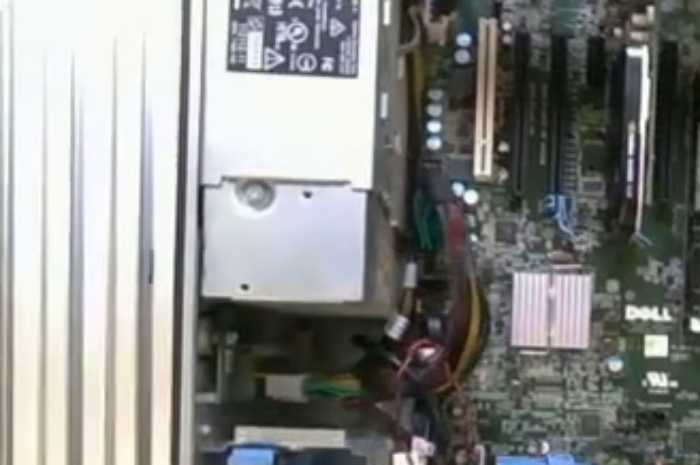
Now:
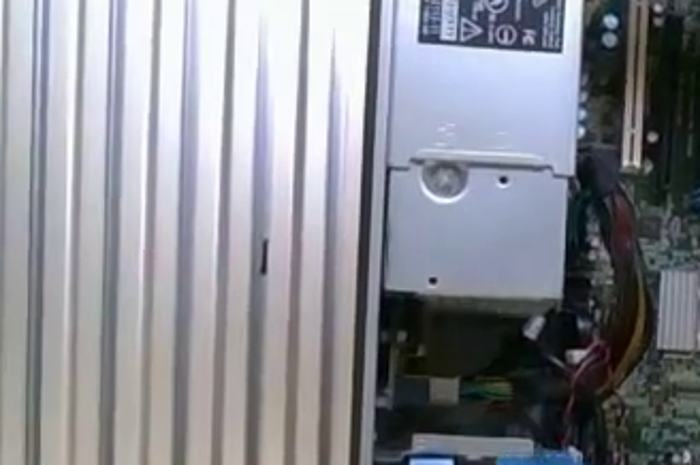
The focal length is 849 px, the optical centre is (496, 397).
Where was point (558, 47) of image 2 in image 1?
[354, 73]
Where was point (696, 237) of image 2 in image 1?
[550, 240]
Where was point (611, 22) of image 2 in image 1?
[464, 40]
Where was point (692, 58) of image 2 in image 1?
[544, 72]
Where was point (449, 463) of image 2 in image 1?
[269, 453]
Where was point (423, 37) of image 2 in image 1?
[231, 66]
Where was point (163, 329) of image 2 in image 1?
[56, 334]
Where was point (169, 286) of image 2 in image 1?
[61, 294]
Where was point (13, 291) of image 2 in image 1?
out of view
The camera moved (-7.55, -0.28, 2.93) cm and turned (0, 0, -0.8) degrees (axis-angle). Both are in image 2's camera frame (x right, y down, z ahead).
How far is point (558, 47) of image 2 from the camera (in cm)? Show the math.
Match in image 1: (354, 73)
Lens distortion: small
Corrected for the turn = (354, 73) rotated by (0, 0, 0.8) degrees = (359, 71)
Shift in x = 359 - 558 = -199 px
Pixels from centre = 359 - 496 = -137 px
Depth = (focal length * move right - pixels from centre * move ahead) / shift = (849 * (-7.55) - (-137) * 2.93) / (-199) = (-6409.95 - (-401.41)) / (-199) = -6008.54 / (-199) = 30.2 cm
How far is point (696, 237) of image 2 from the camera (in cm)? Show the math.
Match in image 1: (550, 240)
Lens distortion: small
Corrected for the turn = (550, 240) rotated by (0, 0, 0.8) degrees = (552, 241)
Shift in x = 552 - 696 = -144 px
Pixels from centre = 552 - 496 = 56 px
Depth = (focal length * move right - pixels from centre * move ahead) / shift = (849 * (-7.55) - 56 * 2.93) / (-144) = (-6409.95 - 164.08) / (-144) = -6574.03 / (-144) = 45.7 cm
